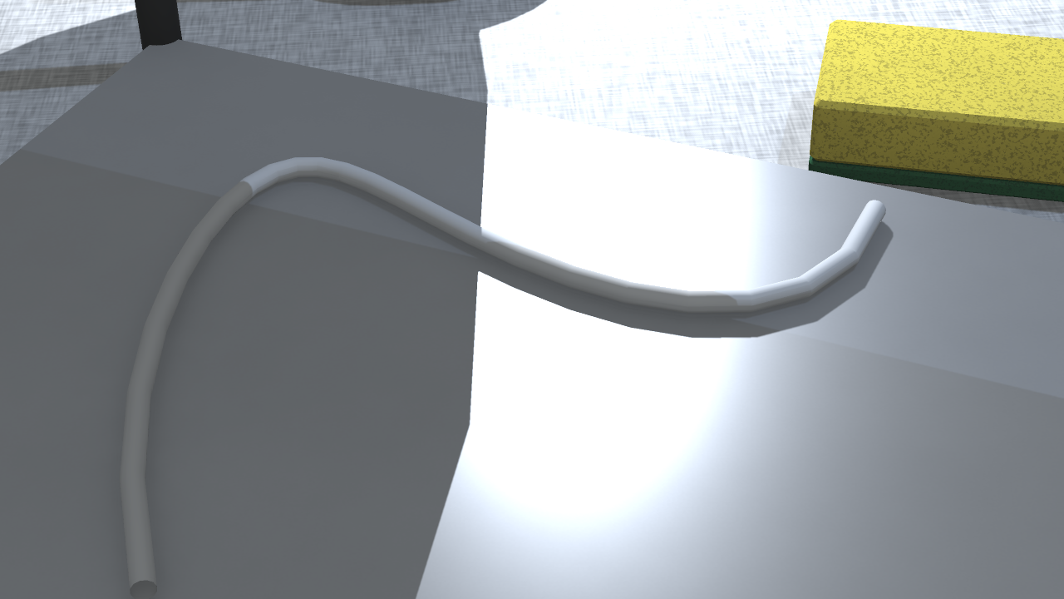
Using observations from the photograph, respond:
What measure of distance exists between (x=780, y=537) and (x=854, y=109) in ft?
0.66

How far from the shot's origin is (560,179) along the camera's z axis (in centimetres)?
62.2

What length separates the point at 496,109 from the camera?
0.66 metres

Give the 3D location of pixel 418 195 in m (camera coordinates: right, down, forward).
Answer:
(-0.037, -0.034, 0.605)

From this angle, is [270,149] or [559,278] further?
[270,149]

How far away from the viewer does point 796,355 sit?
0.54 m

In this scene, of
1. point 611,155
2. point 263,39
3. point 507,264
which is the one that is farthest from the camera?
point 263,39

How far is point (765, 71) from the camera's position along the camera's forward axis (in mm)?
710

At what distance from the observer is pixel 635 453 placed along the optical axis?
1.667 feet

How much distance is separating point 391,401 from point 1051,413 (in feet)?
0.61

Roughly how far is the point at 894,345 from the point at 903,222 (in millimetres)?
66

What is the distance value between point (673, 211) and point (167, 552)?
21.1 centimetres

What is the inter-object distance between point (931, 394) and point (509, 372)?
121mm

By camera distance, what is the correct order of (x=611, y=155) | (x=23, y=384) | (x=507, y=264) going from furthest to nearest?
(x=611, y=155)
(x=507, y=264)
(x=23, y=384)

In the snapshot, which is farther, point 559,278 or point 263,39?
point 263,39

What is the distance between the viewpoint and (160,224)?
0.60 metres

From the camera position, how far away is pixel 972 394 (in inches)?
20.71

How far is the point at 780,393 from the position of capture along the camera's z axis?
52.8cm

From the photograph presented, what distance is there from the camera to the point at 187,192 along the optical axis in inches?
24.40

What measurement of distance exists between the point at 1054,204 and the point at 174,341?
300mm

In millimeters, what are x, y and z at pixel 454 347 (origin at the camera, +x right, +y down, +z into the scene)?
(-23, 14, 548)

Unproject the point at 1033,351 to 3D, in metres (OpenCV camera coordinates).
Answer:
(0.148, 0.015, 0.542)
